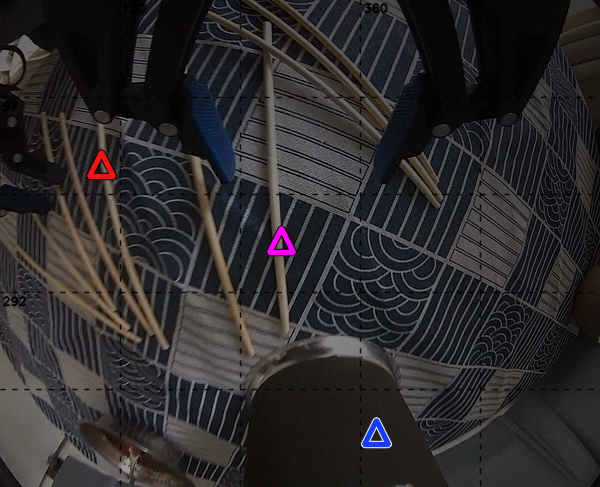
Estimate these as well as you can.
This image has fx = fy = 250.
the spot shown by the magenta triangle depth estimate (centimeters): 14
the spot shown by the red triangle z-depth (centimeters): 12
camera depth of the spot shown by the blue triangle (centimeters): 8
